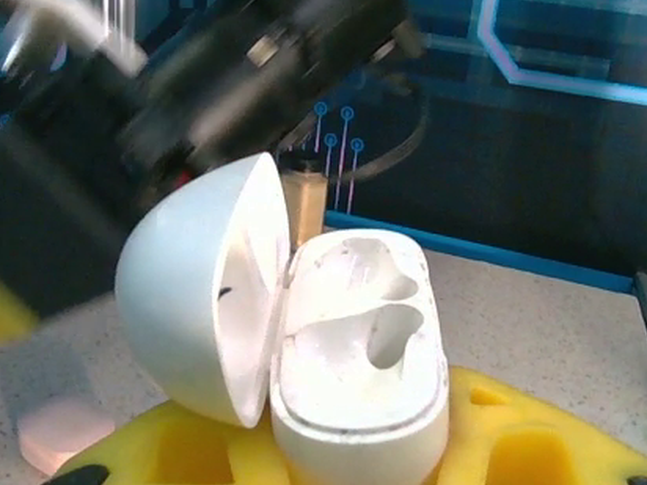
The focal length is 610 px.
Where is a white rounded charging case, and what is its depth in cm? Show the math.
Pixel: (332, 333)
Endpoints: (172, 194), (435, 469)
Span in the image = √((435 - 172)² + (469 - 194)²) = 381 px
Real span ≈ 4.3 cm
Depth = focal length · real span / span in the image = 610 · 4.3 / 381 = 6.9 cm
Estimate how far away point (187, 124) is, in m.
0.20
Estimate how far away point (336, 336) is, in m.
0.07
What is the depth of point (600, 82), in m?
0.69
